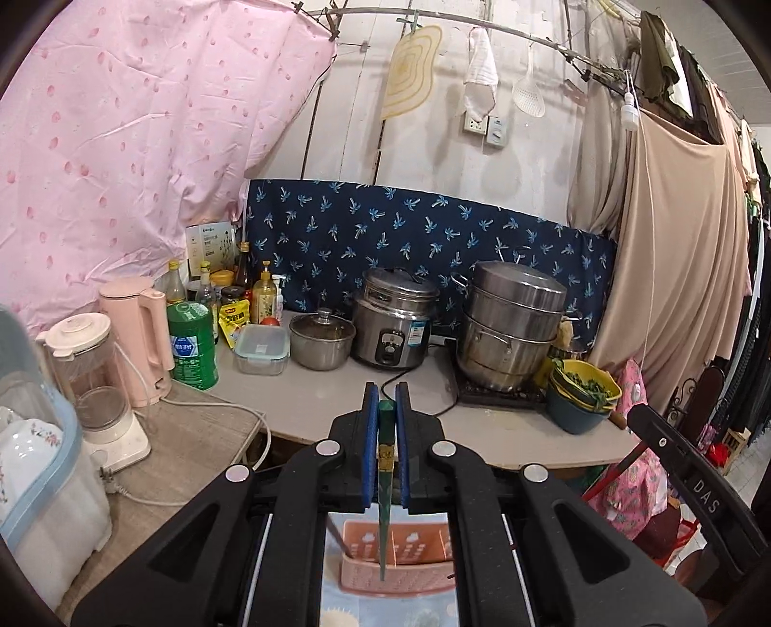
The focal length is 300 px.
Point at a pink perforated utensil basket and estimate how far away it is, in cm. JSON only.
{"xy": [418, 560], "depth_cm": 32.9}
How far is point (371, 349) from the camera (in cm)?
83.5
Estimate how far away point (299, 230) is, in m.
1.030
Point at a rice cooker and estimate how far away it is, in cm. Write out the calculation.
Position in the image: (394, 307)
Edges: (353, 310), (430, 326)
Apparent size = √((430 − 353)² + (326 − 310)²) = 79 px
Physical size ≈ 22.3 cm
Depth = focal length × physical size ÷ apparent size = 300 × 22.3 ÷ 79 = 84.7 cm
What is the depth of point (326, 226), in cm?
101.2
